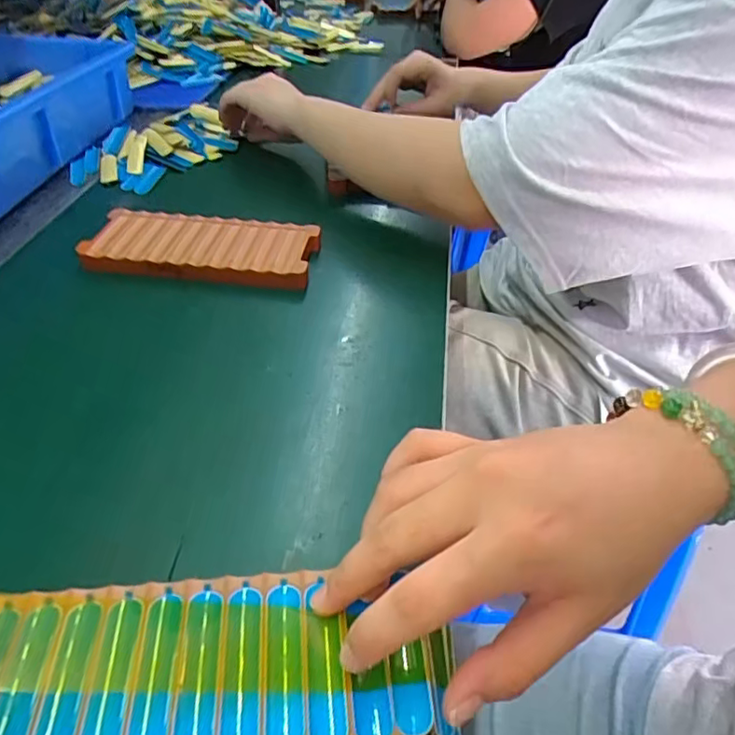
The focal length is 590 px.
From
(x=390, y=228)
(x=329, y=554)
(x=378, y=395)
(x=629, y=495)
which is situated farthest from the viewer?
(x=390, y=228)

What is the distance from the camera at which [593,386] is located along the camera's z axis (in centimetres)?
58.0

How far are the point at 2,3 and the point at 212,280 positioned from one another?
1.287 metres

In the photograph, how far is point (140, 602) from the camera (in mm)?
241

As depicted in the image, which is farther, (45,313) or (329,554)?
(45,313)

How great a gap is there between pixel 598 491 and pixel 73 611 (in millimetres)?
211

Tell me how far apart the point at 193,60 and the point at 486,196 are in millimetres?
639

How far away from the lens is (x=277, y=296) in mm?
443

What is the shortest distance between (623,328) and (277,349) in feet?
1.157

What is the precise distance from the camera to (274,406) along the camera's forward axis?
1.147 ft

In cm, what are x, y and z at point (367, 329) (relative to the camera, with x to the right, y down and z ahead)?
(0.0, -2.6, 40.4)

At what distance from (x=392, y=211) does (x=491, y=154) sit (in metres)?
0.146

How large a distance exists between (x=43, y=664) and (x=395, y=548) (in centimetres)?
14.0

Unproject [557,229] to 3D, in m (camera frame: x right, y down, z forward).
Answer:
(0.144, -0.104, 0.446)

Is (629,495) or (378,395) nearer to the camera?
(629,495)

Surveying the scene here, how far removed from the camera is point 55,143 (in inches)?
22.54

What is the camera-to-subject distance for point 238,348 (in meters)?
0.385

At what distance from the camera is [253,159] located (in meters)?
0.653

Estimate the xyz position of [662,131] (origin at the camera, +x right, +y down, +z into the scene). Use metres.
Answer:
(0.199, -0.159, 0.397)

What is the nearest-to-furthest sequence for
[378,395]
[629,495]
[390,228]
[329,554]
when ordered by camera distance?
[629,495]
[329,554]
[378,395]
[390,228]

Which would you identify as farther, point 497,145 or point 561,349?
point 561,349

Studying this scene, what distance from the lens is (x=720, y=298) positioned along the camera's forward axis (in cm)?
51.4

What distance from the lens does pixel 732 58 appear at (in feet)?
1.208
